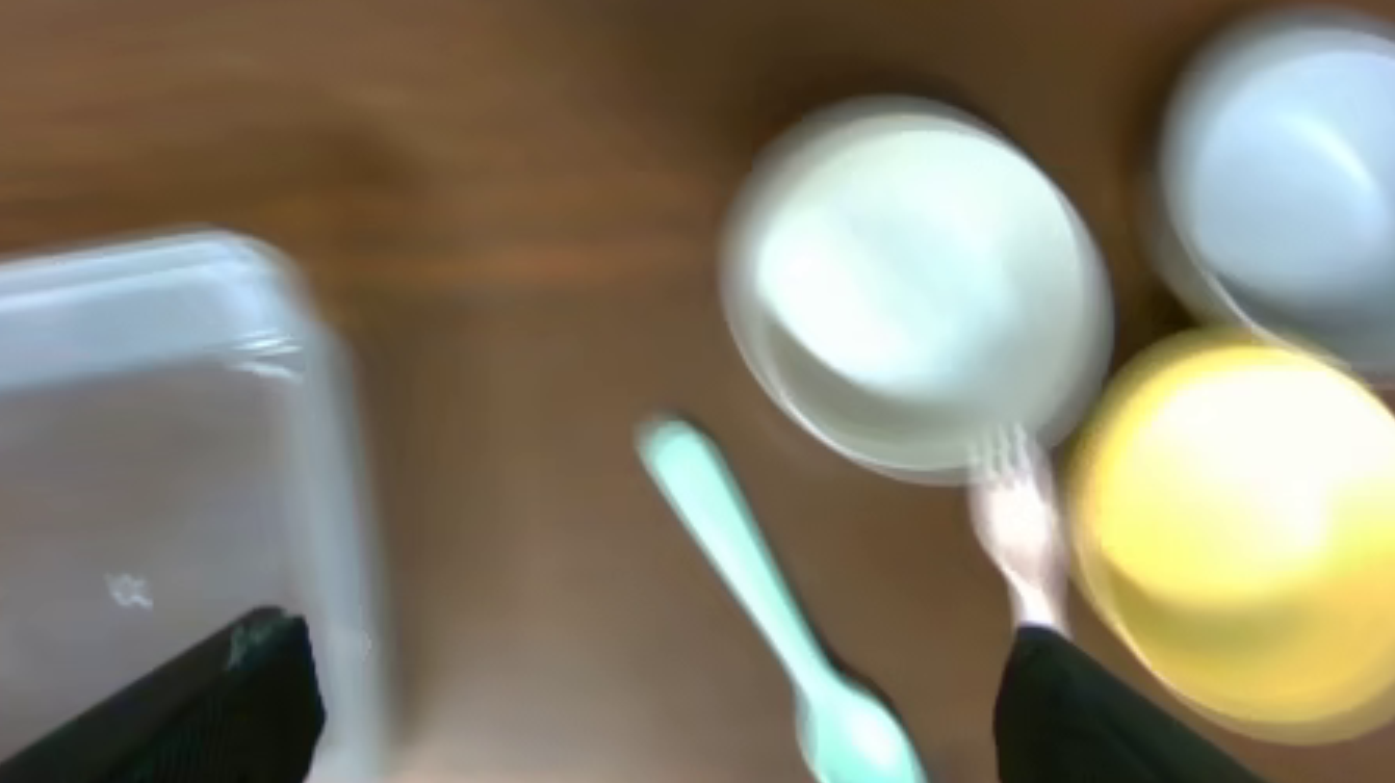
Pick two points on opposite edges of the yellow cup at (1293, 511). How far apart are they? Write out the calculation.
Real size ≈ 11.6 cm
Edge pixels: (1142, 662), (1390, 415)
Size in pixels = √((1390 - 1142)² + (662 - 415)²) = 350 px
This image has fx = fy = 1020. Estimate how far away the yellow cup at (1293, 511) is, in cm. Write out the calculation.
Depth = focal length · real size / size in pixels = 1020 · 11.6 / 350 = 33.8 cm
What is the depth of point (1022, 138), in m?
0.391
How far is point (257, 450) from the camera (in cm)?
36.4
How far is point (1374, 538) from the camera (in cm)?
34.3
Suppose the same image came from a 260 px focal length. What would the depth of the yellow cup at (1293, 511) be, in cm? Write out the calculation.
Depth = focal length · real size / size in pixels = 260 · 11.6 / 350 = 8.6 cm
